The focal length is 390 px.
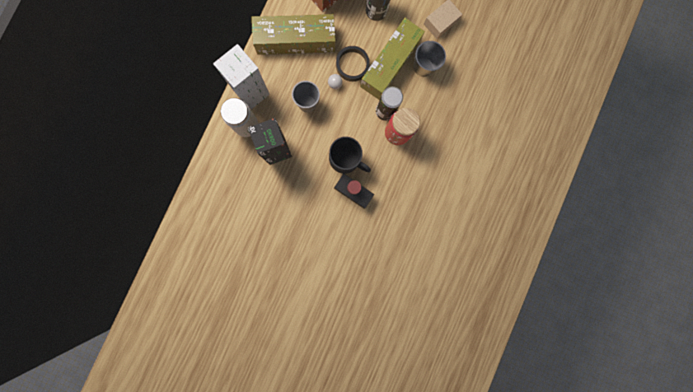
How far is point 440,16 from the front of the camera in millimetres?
1073

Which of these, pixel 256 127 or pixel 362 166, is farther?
pixel 362 166

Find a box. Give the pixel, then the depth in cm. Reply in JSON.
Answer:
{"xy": [242, 77], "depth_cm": 88.6}

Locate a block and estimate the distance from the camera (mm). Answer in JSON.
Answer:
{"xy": [357, 198], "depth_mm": 1029}

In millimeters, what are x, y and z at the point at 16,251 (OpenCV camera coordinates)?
(-876, 147, 1038)

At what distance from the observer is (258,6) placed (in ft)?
6.173

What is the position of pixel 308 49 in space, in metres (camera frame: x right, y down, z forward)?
(-0.104, -0.399, 1.067)

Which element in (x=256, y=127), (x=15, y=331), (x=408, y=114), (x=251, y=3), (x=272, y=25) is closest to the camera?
(x=256, y=127)

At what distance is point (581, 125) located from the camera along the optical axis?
1.116 metres

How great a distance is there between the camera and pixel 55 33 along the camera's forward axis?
0.867m

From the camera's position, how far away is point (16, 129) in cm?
87.5

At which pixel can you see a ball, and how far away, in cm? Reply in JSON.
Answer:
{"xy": [334, 81], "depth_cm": 104.8}

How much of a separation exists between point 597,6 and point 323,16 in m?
0.801

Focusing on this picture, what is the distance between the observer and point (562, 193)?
1102 millimetres

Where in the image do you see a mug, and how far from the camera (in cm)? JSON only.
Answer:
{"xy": [346, 156], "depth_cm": 107.3}

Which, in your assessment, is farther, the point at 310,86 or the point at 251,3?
the point at 251,3

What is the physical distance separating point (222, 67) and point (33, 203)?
2.084 ft

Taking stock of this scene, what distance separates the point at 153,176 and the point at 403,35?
114.7 centimetres

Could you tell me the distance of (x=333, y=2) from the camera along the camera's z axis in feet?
3.572

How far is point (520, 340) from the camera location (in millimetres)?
2020

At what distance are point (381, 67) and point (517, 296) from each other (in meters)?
0.724
